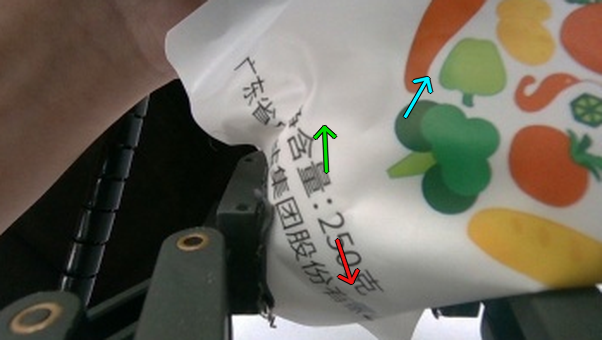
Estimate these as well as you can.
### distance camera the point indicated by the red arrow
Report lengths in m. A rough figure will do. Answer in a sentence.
Looking through the camera, the point indicated by the red arrow is about 0.07 metres away.

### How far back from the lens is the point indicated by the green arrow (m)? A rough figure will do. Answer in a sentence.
The point indicated by the green arrow is at a depth of 0.07 metres.

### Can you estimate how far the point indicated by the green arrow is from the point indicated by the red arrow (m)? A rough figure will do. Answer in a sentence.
A straight line from the point indicated by the red arrow to the point indicated by the green arrow would be 0.03 metres long.

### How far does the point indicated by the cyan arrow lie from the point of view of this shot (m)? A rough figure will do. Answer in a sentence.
Relative to the camera, the point indicated by the cyan arrow sits at a depth of 0.06 metres.

